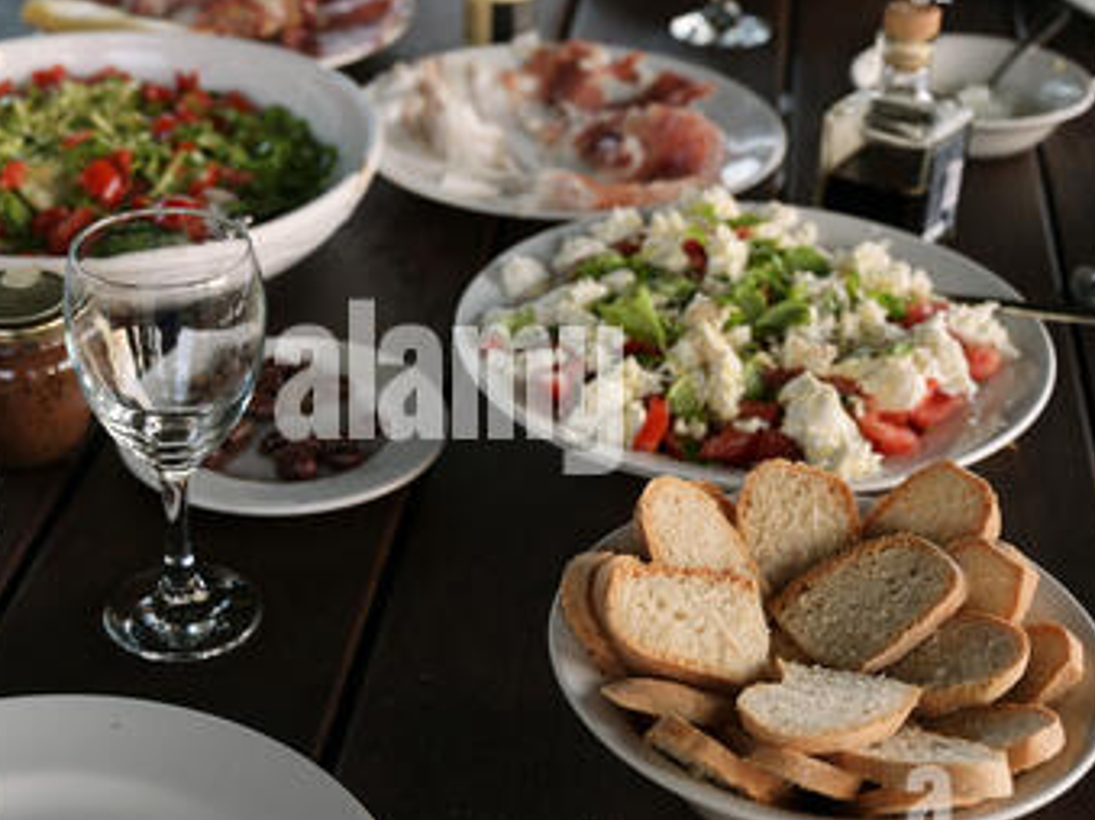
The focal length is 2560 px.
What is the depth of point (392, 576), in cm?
108.4
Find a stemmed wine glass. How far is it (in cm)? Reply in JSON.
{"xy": [169, 398], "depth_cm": 98.9}
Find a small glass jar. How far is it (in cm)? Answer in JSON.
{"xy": [14, 366], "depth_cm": 110.0}
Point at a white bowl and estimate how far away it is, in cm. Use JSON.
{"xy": [82, 59], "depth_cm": 144.7}
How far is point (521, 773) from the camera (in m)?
0.98
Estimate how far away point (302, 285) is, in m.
1.30
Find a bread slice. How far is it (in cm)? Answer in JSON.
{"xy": [870, 602], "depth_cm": 95.3}
